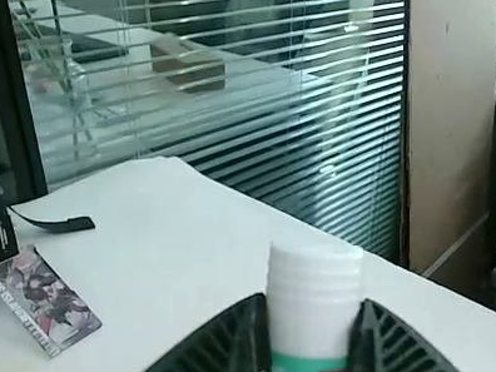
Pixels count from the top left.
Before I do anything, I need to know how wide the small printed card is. Maybe 4.8 cm.
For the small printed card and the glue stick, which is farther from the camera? The small printed card is further away.
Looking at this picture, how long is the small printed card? Around 9.4 cm long.
